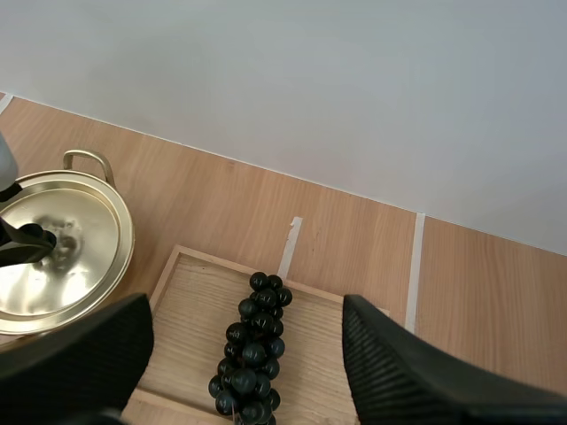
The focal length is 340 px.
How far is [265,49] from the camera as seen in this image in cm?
31.1

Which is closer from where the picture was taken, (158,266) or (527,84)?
(527,84)

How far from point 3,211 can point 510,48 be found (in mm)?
486

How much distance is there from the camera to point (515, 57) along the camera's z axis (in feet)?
0.85

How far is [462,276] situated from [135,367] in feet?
1.45

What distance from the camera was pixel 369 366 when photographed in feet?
0.29

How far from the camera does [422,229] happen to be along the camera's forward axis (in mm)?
470

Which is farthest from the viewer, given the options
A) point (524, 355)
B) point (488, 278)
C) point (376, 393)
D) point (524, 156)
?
point (488, 278)

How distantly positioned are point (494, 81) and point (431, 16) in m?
0.08

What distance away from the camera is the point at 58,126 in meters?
0.48

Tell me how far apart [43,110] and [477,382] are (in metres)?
0.61

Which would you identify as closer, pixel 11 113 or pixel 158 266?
pixel 158 266

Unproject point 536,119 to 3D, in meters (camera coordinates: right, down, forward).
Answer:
(0.222, -0.085, 0.301)

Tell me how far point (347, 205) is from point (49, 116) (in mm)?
445

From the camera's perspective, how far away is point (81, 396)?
3.07 inches

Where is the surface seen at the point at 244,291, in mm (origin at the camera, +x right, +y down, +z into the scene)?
(-48, 89, 402)

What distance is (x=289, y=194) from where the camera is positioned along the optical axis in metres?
0.47

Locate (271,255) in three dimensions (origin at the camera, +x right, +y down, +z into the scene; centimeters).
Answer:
(-1.8, 5.0, 43.3)

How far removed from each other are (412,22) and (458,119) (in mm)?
111

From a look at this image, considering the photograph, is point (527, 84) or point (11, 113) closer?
point (527, 84)

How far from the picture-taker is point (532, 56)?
254 mm

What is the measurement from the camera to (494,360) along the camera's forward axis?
40.3 cm

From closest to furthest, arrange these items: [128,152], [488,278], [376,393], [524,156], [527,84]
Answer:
[376,393]
[527,84]
[524,156]
[488,278]
[128,152]
